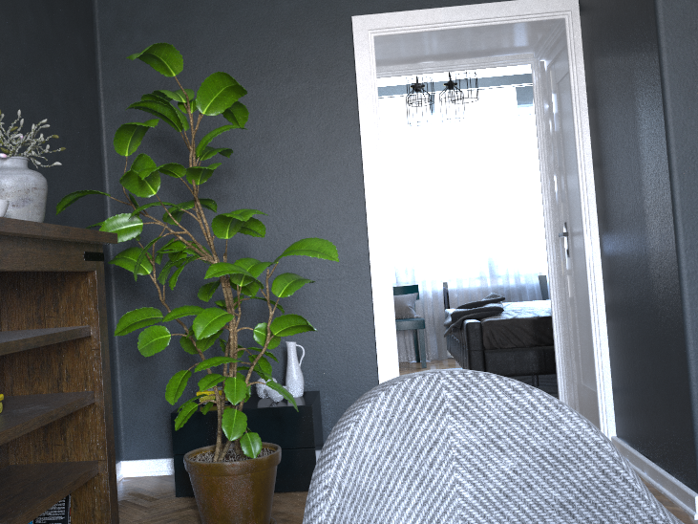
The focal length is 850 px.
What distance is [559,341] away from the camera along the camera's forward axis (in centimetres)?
522

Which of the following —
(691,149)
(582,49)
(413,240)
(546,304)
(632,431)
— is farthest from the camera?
(413,240)

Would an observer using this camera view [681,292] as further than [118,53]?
No

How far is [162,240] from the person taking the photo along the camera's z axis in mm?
4384

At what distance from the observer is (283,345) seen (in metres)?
4.35

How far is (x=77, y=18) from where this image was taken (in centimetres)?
414

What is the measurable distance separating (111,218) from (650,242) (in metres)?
2.15

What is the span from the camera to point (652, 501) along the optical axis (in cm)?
117

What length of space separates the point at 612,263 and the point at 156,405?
2.38m

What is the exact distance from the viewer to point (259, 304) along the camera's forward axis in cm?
436

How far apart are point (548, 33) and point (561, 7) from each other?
19.2 inches

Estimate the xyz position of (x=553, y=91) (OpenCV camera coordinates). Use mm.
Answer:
(1222, -1023, 5117)

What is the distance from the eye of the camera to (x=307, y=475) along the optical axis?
3812 mm

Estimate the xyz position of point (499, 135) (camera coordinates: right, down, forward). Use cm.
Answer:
(156, -131, 881)

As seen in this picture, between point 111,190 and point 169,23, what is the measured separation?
3.07 feet

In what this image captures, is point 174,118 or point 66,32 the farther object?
point 66,32

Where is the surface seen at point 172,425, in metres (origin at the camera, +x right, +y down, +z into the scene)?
(-0.80, 0.74, 3.84)

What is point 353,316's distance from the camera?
14.2 ft

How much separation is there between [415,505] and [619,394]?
318cm

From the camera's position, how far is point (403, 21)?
4.31 m

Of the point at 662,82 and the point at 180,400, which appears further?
the point at 180,400

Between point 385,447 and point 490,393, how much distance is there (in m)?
0.18

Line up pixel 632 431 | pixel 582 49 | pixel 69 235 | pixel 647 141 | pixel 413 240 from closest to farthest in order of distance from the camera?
pixel 69 235 → pixel 647 141 → pixel 632 431 → pixel 582 49 → pixel 413 240
